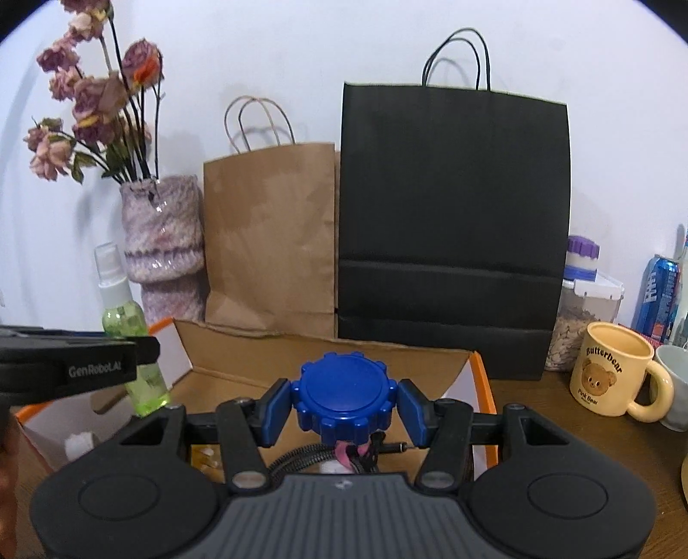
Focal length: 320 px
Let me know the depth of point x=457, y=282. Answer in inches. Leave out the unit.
12.8
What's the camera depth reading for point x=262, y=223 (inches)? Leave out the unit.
15.5
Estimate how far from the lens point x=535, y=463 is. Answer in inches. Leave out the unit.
2.2
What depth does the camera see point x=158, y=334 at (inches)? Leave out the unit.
12.2
